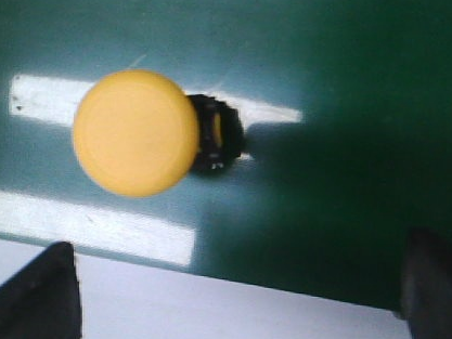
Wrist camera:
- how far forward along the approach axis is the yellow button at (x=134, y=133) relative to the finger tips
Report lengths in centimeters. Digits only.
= 2.8
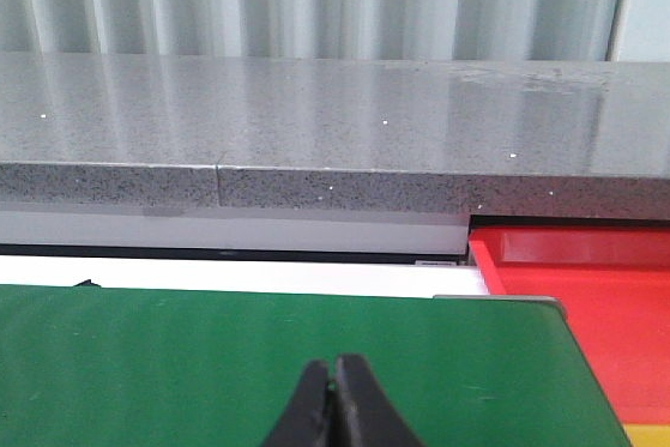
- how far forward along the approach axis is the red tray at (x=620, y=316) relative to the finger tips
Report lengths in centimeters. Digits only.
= 32.4
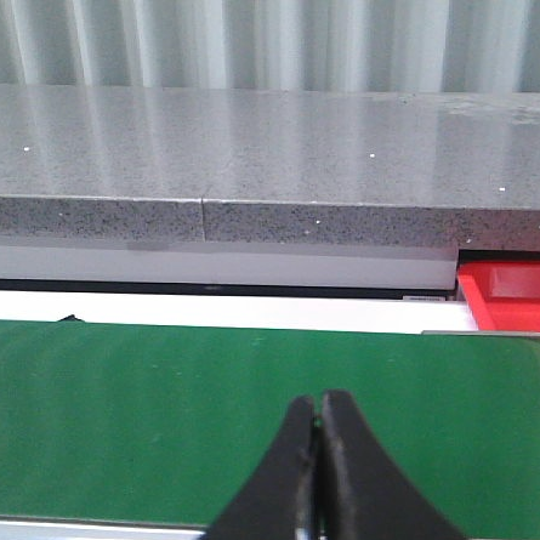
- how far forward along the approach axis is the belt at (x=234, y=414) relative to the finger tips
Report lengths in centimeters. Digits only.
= 15.3
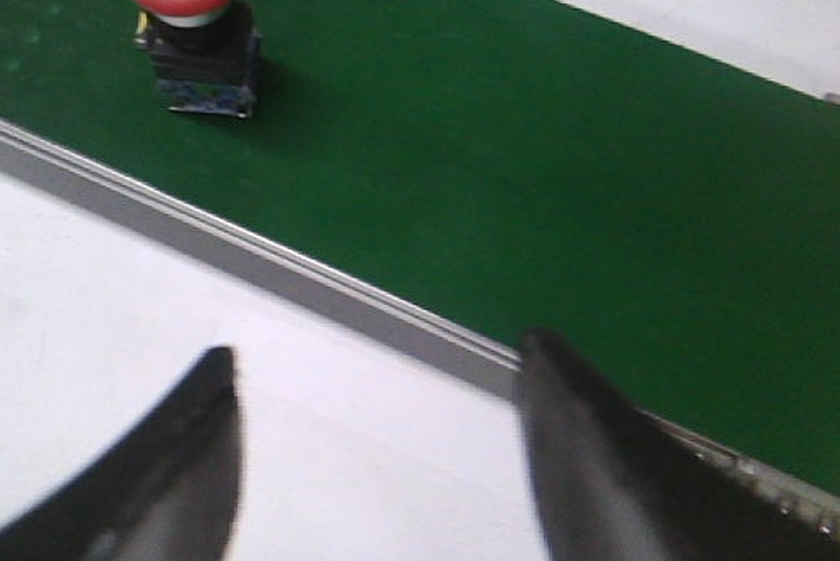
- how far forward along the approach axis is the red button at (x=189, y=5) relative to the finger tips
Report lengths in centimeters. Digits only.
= 14.7
